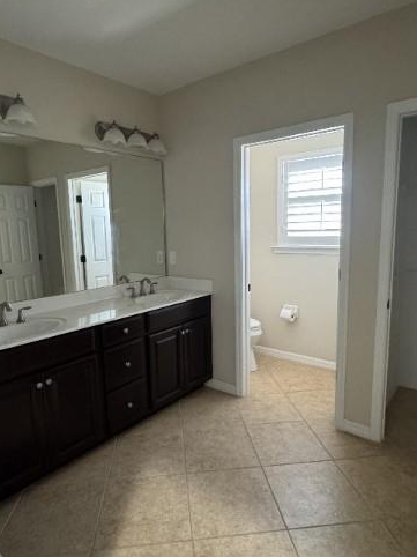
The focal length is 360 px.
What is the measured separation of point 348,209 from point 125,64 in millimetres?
1839

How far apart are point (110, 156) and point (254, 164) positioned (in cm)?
167

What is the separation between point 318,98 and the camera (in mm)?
2363

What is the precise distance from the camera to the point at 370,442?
7.83 feet

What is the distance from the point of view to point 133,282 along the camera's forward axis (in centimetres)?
307

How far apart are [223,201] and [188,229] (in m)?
0.42

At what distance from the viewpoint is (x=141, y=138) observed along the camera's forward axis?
9.46ft

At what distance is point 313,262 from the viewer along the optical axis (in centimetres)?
362

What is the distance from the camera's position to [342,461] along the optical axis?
7.20 ft

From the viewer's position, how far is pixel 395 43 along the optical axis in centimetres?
206

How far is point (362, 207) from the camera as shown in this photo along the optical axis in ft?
7.43

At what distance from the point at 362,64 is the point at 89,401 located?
8.58 ft

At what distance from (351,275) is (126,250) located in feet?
5.79

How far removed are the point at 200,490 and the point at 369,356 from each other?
52.1 inches

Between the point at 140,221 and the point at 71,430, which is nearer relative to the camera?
the point at 71,430

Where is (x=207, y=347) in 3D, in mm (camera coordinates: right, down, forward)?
(-16, 590, 3109)

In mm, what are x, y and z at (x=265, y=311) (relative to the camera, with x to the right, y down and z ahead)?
(615, 360, 3999)

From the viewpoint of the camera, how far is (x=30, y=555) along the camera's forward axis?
5.12ft

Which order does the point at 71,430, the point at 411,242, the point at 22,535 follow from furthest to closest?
the point at 411,242
the point at 71,430
the point at 22,535

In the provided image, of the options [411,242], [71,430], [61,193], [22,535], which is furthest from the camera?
[411,242]

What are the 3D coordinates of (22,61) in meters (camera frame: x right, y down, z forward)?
(-1.18, -1.37, 2.24)

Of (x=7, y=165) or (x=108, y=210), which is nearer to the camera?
(x=7, y=165)

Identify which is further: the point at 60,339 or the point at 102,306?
the point at 102,306
